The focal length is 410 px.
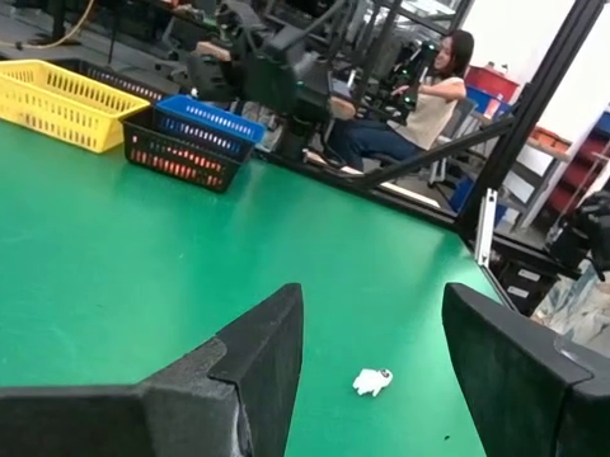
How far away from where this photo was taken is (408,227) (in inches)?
28.72

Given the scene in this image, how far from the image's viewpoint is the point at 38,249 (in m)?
0.35

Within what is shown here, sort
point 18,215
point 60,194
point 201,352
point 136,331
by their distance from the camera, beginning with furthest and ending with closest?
point 60,194, point 18,215, point 136,331, point 201,352

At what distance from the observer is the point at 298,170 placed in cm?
76.3

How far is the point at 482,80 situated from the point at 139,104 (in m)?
3.43

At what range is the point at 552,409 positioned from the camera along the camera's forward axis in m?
0.06

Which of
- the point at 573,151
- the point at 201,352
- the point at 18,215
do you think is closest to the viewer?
the point at 201,352

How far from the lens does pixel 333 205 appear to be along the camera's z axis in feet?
2.29

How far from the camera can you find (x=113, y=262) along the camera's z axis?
0.37 meters

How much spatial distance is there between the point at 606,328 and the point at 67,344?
2111 mm

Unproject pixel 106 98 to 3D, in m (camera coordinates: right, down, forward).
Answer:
(-0.280, -0.184, 0.603)

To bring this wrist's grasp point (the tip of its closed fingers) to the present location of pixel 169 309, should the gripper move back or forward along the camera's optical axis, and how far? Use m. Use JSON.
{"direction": "forward", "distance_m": 0.235}

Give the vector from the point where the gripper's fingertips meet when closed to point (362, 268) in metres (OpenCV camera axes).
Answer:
(0.057, 0.031, 0.420)

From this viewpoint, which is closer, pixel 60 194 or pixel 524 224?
pixel 60 194

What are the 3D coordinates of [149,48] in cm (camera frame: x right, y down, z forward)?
(-138.4, -160.8, 379.1)

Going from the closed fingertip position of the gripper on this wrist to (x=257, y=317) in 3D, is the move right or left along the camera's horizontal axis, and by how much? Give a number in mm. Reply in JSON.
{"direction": "left", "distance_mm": 28}

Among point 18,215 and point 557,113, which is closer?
point 18,215

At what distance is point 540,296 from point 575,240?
5.15 inches

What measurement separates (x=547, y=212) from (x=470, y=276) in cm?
346.4

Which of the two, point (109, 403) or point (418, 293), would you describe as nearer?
point (109, 403)

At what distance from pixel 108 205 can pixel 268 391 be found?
1.407ft

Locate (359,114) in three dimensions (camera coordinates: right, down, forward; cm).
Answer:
(29.8, -62.1, 224.0)

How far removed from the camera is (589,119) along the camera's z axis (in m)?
3.41

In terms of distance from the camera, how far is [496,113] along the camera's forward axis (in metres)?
3.27

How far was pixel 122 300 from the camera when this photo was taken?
33.3 centimetres

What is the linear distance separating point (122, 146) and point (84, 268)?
0.967ft

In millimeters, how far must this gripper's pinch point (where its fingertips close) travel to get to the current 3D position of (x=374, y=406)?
251
